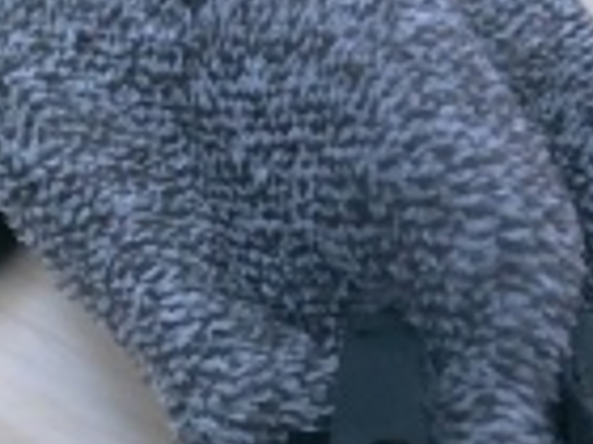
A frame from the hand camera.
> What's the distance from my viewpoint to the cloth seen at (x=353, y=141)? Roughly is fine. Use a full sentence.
The cloth seen at (x=353, y=141) sits 9 cm from the camera.
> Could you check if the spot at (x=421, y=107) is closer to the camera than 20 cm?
yes
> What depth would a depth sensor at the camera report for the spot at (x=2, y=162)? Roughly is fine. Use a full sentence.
The distance from the camera to the spot at (x=2, y=162) is 10 cm.
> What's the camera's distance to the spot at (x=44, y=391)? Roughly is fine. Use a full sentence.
The distance between the lens and the spot at (x=44, y=391) is 15 cm.
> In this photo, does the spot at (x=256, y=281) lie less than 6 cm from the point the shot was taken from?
no
